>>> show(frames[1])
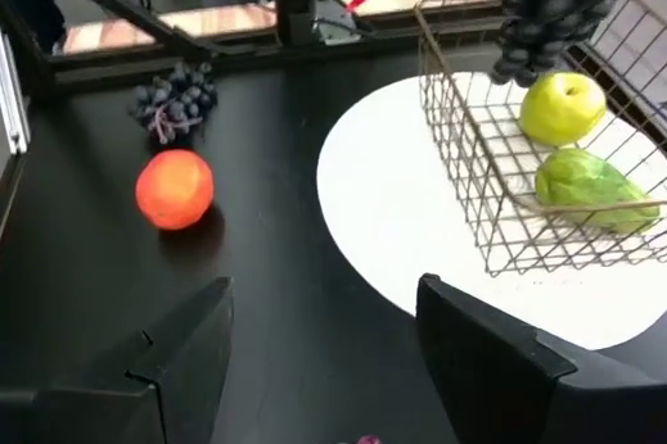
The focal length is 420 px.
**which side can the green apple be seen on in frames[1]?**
Right

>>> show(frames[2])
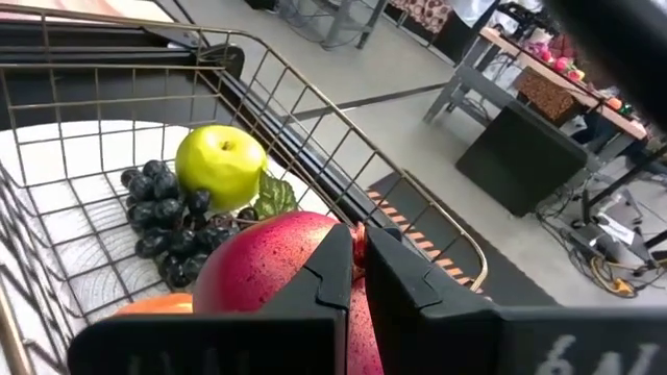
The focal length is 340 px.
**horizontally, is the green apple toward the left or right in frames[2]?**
Left

